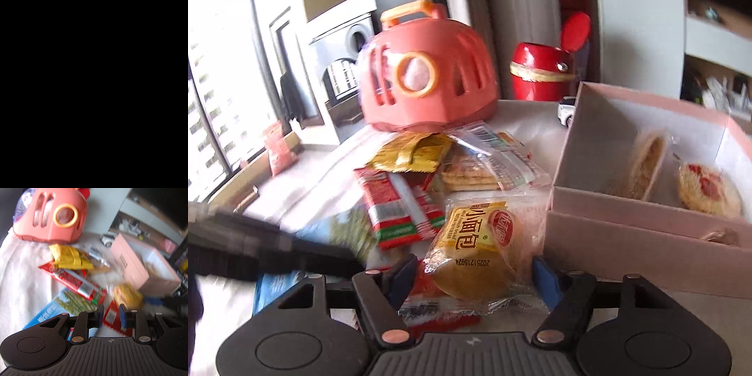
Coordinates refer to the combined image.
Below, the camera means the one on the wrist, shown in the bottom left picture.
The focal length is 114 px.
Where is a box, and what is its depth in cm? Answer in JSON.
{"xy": [130, 263], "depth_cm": 30.1}
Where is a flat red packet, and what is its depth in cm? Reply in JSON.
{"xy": [115, 319], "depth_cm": 19.8}
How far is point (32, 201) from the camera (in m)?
0.162
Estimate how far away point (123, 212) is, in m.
1.347
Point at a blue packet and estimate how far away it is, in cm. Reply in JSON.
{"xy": [54, 310], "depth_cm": 14.8}
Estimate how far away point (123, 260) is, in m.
0.328
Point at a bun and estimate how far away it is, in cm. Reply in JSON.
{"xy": [127, 295], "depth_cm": 21.8}
